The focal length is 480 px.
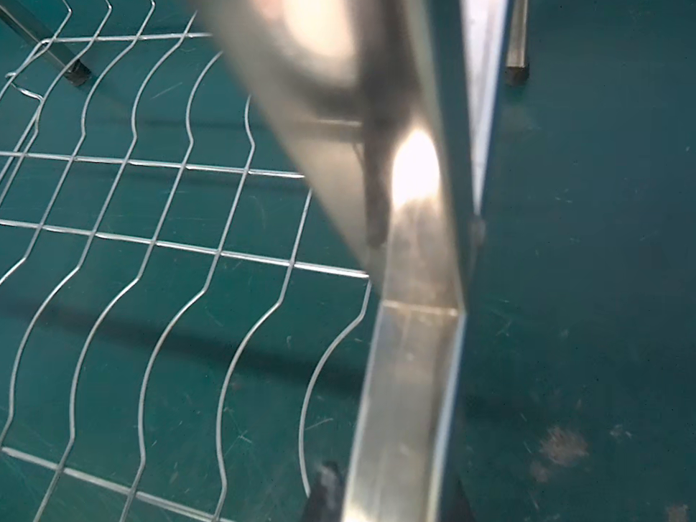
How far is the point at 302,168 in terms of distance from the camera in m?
0.069

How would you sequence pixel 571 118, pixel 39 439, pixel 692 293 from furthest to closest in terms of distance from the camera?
pixel 39 439
pixel 571 118
pixel 692 293

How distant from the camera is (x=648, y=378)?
0.626ft

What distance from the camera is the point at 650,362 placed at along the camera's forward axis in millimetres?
192

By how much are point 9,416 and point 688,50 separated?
385 mm

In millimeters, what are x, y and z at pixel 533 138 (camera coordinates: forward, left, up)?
(233, -92, 58)

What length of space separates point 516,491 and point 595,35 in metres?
0.208

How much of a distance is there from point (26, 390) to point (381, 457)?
0.883ft

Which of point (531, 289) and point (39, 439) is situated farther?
point (39, 439)

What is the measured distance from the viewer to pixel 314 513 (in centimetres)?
7.2

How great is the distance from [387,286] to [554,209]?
0.176 m

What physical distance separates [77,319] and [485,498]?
21.9 centimetres

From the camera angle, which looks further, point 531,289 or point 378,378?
point 531,289

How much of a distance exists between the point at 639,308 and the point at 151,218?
243mm

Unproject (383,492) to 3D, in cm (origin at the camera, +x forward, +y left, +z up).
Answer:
(6.5, -0.5, -2.7)

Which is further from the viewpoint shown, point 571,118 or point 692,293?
point 571,118

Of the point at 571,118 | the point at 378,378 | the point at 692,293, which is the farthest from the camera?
the point at 571,118

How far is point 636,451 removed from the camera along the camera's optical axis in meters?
0.186

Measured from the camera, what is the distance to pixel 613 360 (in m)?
0.196

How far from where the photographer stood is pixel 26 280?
11.23 inches

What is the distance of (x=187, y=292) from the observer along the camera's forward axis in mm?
254

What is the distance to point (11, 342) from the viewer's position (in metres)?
0.277

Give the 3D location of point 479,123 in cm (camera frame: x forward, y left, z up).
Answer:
(7.2, -2.0, 2.0)
